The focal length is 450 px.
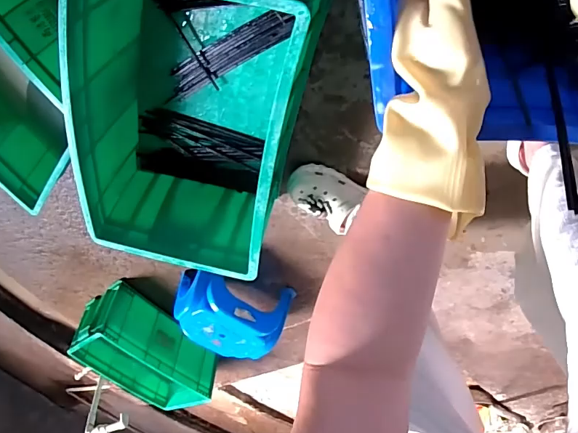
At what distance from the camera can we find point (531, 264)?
588mm

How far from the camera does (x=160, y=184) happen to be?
94.2 cm

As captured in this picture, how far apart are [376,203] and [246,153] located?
626 mm

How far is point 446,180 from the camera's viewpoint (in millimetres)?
272

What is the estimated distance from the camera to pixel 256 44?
73.0 cm

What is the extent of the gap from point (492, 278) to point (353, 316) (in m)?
0.879

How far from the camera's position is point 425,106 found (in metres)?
0.273

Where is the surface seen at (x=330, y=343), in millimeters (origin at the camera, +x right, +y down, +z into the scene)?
(25, 80, 278)

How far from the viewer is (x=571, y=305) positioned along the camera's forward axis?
444mm

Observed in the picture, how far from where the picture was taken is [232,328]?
122.9cm

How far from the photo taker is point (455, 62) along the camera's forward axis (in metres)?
0.267

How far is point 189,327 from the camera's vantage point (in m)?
1.255

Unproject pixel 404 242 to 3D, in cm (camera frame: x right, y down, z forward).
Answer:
(7.4, 1.7, 28.0)

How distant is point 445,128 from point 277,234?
3.003 feet

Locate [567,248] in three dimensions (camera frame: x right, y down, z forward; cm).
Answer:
(34.9, 3.4, 48.8)
